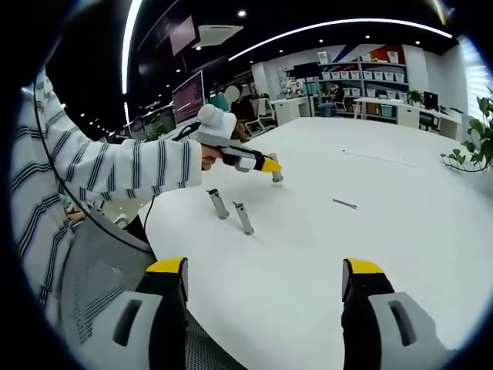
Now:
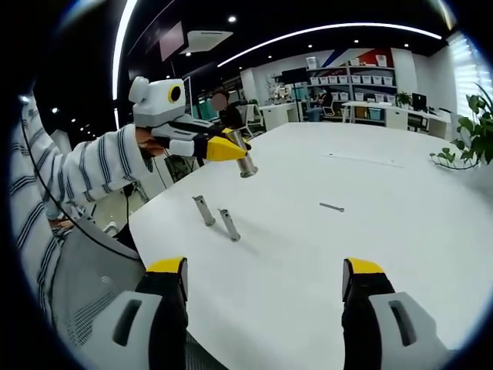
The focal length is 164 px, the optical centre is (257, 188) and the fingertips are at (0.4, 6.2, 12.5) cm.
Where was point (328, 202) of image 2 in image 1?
[341, 199]
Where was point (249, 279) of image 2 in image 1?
[260, 272]
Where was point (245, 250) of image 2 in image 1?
[257, 243]
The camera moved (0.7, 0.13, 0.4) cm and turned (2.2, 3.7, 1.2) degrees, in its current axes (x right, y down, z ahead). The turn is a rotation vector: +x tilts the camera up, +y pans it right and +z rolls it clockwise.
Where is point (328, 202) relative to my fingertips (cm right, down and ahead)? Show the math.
In image 1: (341, 199)
Lens distortion: small
With the camera's turn undone = (341, 199) rotated by (-2.2, -3.7, -1.2) degrees = (329, 203)
Parallax in x = 329 − 328 = 1 px, too small to triangulate
Estimated depth ≈ 30.9 cm
Right of the camera ≈ 14.5 cm
Down from the camera ≈ 2.9 cm
From the fingertips = (right, down, depth) − fingertips = (14.5, 2.9, 30.9) − (0.4, 6.2, 12.5) = (14.1, -3.3, 18.4) cm
Would closing now pinch that exact spot? no
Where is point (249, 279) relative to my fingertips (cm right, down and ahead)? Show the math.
In image 1: (260, 272)
Lens distortion: too large to triangulate
Estimated depth ≈ 20.6 cm
Right of the camera ≈ -1.2 cm
Down from the camera ≈ 12.8 cm
From the fingertips = (right, down, depth) − fingertips = (-1.2, 12.8, 20.6) − (0.4, 6.2, 12.5) = (-1.6, 6.6, 8.1) cm
Would closing now pinch that exact spot? no
